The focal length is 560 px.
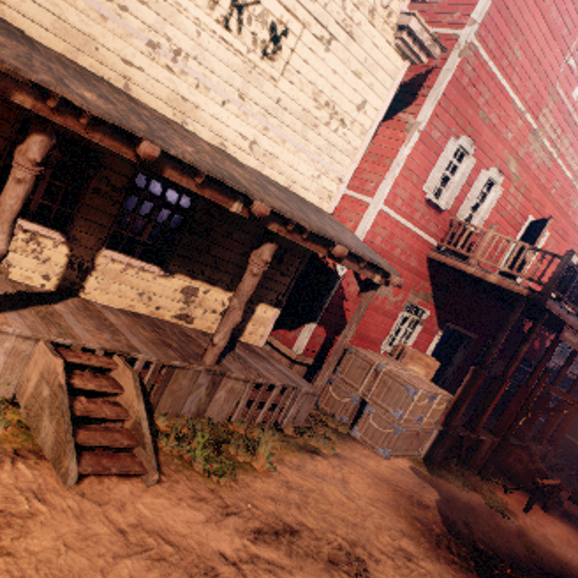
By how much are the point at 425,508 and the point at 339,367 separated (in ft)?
13.2

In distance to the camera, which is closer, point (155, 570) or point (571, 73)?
point (155, 570)

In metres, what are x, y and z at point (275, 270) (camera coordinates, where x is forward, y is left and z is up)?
(12.02, 0.36, 0.35)

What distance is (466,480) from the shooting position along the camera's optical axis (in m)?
14.4

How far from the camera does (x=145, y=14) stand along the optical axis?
8.10 meters

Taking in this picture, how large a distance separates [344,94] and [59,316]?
22.8 ft

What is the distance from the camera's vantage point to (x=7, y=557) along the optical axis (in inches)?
172

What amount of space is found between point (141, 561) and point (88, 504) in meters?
0.87

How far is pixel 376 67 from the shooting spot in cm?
1163

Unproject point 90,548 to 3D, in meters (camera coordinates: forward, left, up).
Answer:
(5.02, 1.90, -2.49)

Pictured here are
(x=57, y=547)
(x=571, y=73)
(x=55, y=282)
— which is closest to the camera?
(x=57, y=547)

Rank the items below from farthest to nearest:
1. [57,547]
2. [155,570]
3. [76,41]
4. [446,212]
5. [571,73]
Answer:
1. [571,73]
2. [446,212]
3. [76,41]
4. [155,570]
5. [57,547]

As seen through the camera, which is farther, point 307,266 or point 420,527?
point 307,266

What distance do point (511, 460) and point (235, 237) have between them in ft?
38.4

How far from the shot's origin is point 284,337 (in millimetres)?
14202

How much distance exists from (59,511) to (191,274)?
5815 millimetres

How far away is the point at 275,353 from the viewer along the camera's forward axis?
566 inches

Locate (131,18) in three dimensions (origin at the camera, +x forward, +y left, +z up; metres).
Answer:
(7.99, 2.27, 3.79)

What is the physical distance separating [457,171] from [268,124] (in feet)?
21.9

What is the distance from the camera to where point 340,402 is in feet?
45.4

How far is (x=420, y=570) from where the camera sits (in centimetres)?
839

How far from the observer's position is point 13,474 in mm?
5425
